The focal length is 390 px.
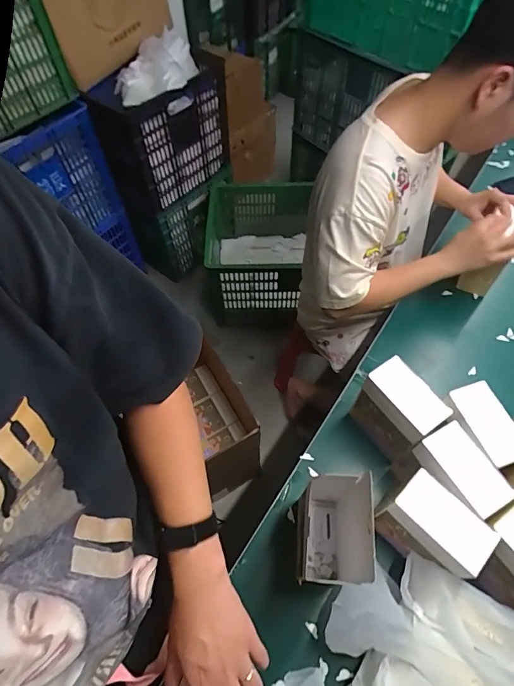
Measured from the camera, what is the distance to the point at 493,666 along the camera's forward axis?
46.5 centimetres

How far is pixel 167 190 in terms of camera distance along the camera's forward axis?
4.768 ft

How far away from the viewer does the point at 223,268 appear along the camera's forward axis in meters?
1.403

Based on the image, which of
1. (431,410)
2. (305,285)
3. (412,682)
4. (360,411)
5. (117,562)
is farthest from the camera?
(305,285)

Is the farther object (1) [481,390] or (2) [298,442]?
(2) [298,442]

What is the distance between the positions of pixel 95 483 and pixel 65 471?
0.051 meters

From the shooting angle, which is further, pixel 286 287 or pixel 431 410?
pixel 286 287

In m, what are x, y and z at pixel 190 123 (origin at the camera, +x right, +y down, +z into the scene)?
(-0.238, -0.784, 1.379)

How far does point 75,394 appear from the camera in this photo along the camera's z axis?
300 mm

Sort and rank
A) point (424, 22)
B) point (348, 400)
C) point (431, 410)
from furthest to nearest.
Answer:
point (424, 22), point (348, 400), point (431, 410)

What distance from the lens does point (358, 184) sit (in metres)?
0.686

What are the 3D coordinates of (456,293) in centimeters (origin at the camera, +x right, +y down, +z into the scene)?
(46.4, -11.5, 89.7)

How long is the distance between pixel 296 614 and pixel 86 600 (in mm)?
415

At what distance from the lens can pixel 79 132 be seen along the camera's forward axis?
124.4 centimetres

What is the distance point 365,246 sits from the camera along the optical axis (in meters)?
0.740

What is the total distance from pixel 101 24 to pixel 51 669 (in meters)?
1.678

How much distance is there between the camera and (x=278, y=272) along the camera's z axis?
4.638 feet

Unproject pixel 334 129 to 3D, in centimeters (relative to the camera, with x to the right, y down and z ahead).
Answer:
(32.1, -88.7, 160.0)

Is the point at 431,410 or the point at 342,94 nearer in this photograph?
the point at 431,410

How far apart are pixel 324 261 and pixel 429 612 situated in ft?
1.940

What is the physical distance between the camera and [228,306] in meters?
1.586

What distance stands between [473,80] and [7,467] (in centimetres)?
81.7

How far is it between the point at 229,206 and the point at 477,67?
1.190 metres
